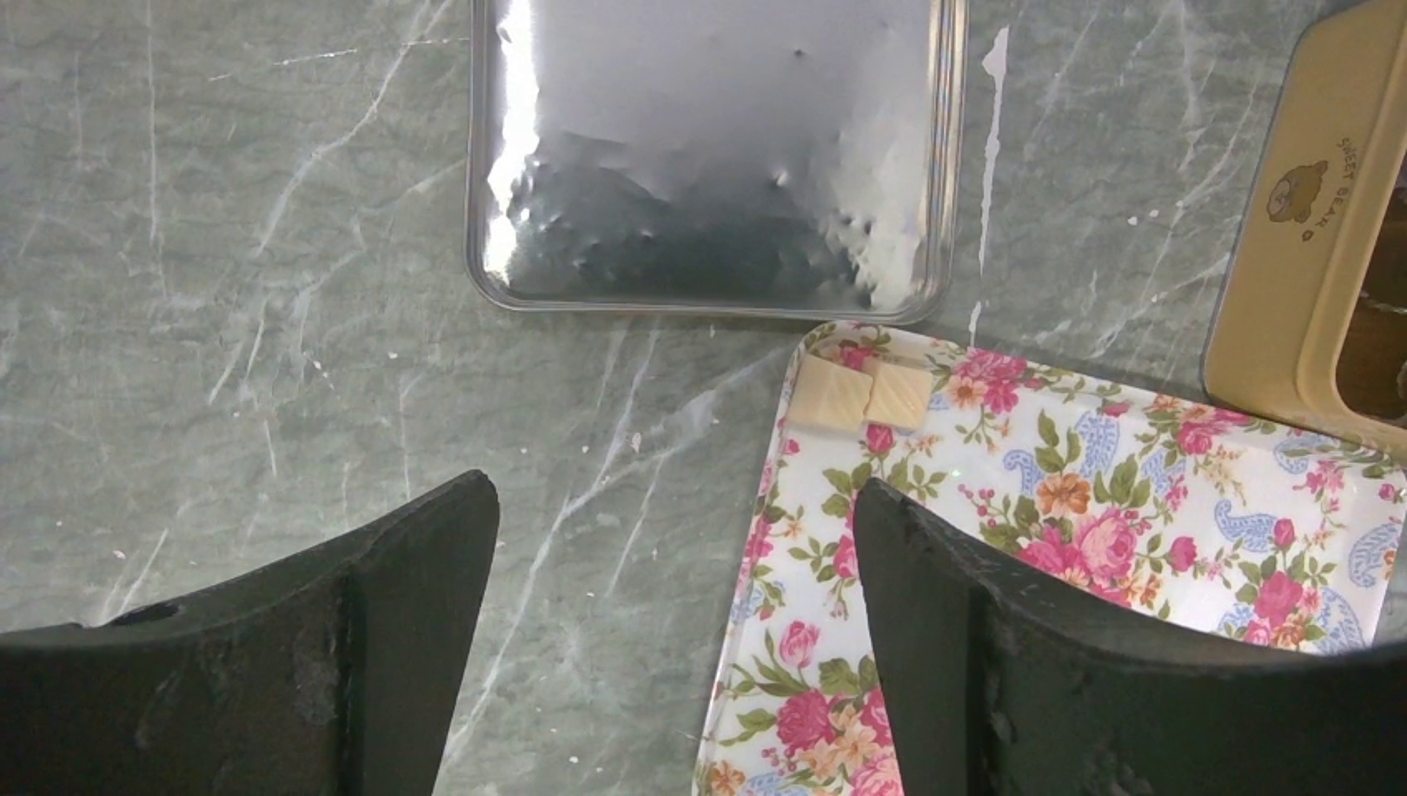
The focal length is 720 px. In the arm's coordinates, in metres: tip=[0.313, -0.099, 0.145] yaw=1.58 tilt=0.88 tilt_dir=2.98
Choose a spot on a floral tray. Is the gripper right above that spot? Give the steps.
Floral tray: pixel (1203, 513)
Spot straight below the gripper: (616, 438)
Offset right in the image ≈ 0.262 m
Offset up in the image ≈ -0.032 m
Image right, in the arm's axes = (cos(yaw), sin(yaw)) = (cos(1.58), sin(1.58)) = (-0.009, 1.000)
Image up, in the arm's axes = (-sin(yaw), cos(yaw)) = (-1.000, -0.009)
Move = offset right * image right + offset up * image up = 0.262 * (-0.009, 1.000) + (-0.032) * (-1.000, -0.009) = (0.030, 0.262) m
Goal = tip + move = (0.313, -0.099) + (0.030, 0.262) = (0.343, 0.163) m
Length of the move = sqrt(0.030^2 + 0.262^2) = 0.264 m
Lined up (within 0.02 m)? 0.264 >= 0.02, so no
